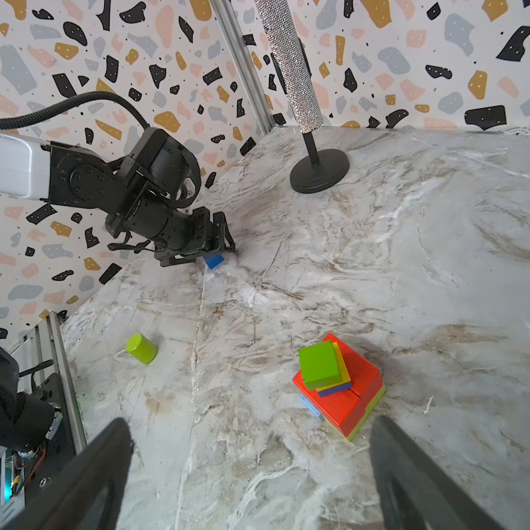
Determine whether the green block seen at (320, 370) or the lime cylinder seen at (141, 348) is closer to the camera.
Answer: The green block
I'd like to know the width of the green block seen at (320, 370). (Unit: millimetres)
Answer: 30mm
